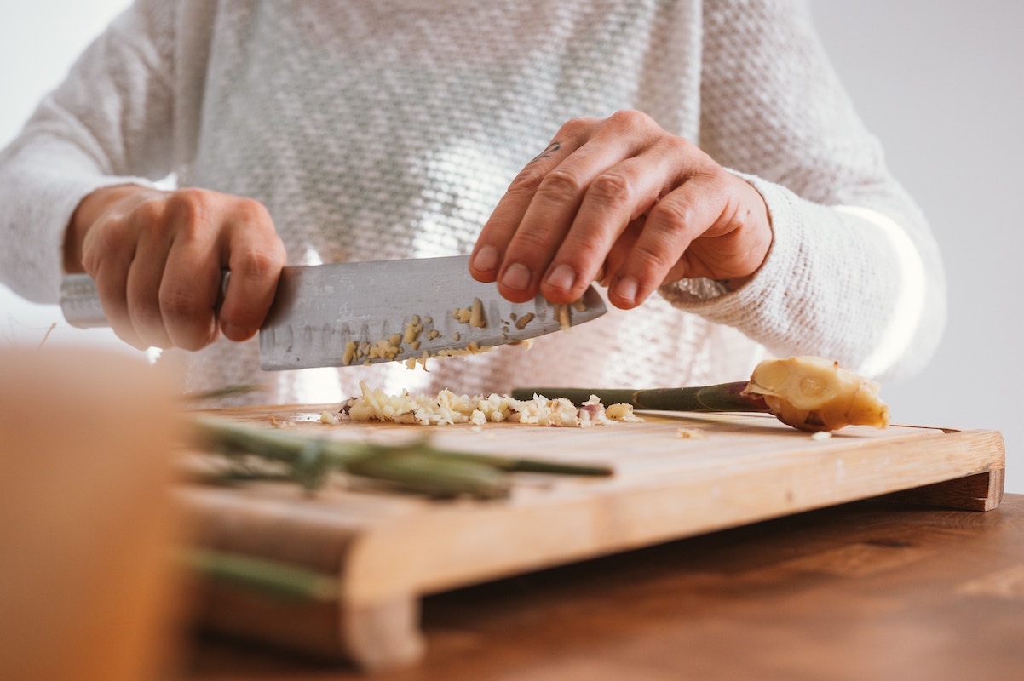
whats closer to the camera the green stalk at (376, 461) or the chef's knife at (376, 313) green stalk
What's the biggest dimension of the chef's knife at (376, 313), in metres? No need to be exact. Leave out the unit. 0.32
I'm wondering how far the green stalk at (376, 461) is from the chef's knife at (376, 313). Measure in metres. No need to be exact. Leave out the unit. 0.32
